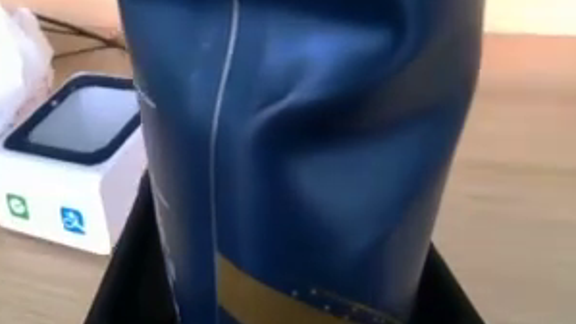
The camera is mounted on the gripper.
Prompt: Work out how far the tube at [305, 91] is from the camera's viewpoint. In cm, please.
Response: 5.3 cm

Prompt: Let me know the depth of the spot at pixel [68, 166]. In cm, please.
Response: 37.9 cm

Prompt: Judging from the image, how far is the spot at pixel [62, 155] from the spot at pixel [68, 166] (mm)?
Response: 15 mm

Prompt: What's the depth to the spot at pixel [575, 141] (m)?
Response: 0.468 m

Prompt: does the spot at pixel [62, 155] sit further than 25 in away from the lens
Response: nope

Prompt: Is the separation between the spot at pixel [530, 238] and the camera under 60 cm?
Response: yep

